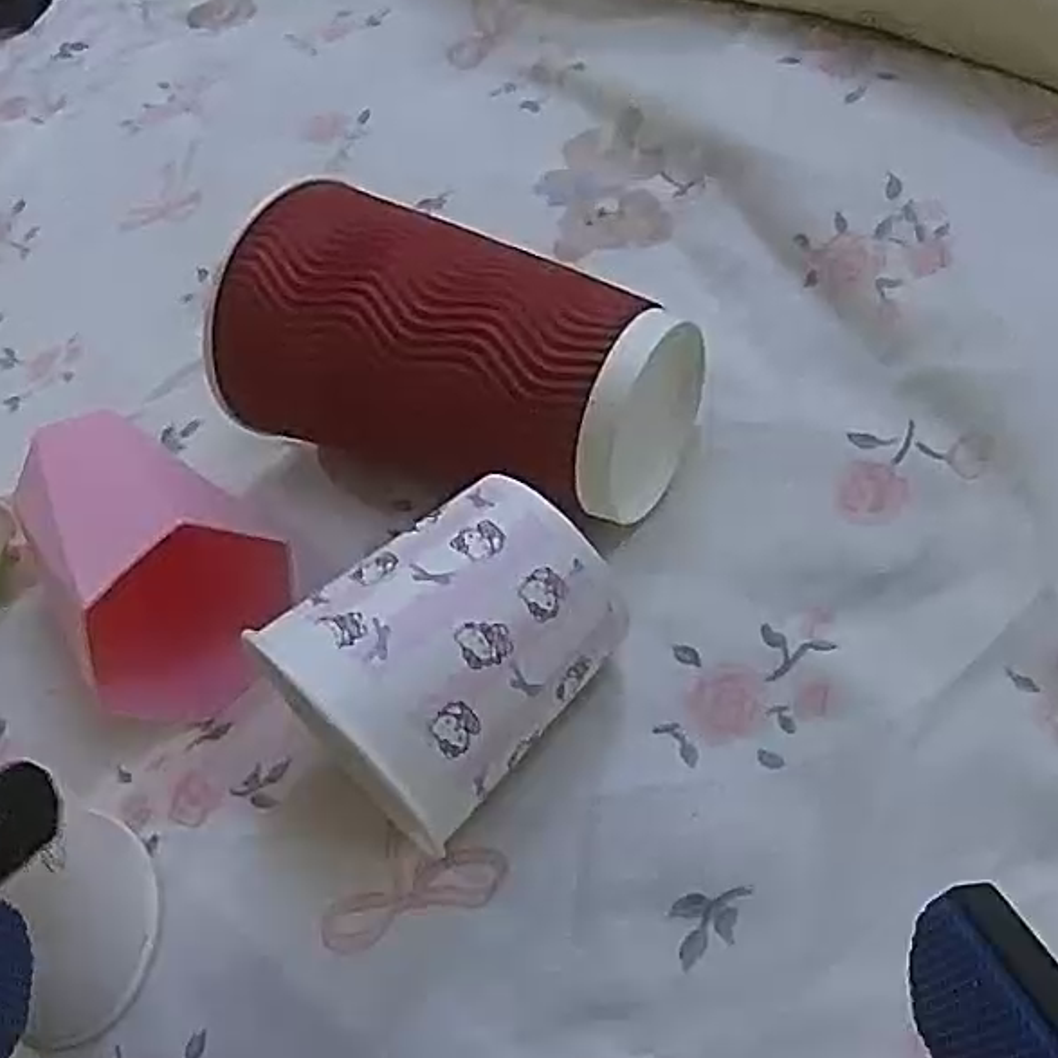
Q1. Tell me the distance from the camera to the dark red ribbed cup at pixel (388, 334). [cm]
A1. 29.0

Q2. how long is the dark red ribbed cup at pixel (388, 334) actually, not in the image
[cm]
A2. 14.0

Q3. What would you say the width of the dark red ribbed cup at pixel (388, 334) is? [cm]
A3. 6.8

